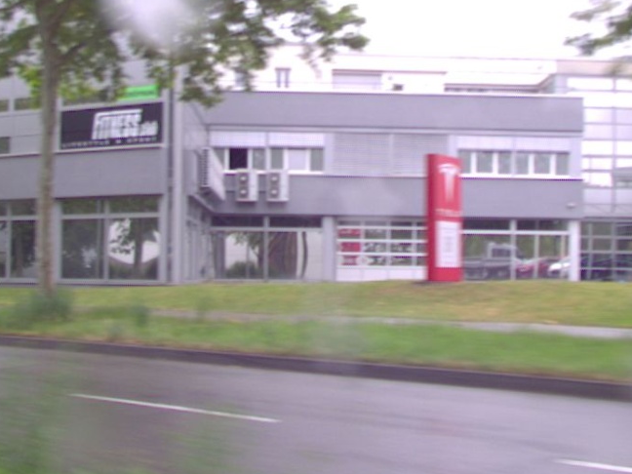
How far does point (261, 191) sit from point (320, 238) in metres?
3.26

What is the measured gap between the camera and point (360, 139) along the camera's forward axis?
4286 centimetres

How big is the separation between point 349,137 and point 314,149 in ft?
5.33

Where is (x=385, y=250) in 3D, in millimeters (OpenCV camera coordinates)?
(3123, 574, 43255)

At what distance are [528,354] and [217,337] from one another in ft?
17.1

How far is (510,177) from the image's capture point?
43.0 m

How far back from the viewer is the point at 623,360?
35.7ft

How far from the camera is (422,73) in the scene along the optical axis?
45803 mm

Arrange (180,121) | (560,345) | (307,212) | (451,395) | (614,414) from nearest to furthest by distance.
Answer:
(614,414)
(451,395)
(560,345)
(180,121)
(307,212)

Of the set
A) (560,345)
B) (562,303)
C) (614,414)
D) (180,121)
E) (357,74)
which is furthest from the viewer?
(357,74)

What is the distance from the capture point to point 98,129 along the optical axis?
1343 inches

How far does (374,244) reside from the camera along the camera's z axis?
43201 mm

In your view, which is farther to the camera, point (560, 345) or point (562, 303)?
point (562, 303)

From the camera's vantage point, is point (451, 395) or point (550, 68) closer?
point (451, 395)

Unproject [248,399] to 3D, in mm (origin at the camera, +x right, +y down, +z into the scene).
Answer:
(-722, 1710, 10520)

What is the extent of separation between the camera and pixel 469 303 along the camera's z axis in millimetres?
21661

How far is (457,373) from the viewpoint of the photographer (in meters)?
11.3

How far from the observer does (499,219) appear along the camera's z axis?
4279cm

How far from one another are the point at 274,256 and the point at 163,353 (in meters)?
28.1

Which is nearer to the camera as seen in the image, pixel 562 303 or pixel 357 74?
pixel 562 303

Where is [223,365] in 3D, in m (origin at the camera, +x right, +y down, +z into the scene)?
(-1.28, 1.75, 13.62)

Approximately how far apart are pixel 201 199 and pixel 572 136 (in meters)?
17.4

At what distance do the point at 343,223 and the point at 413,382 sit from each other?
31.9 metres
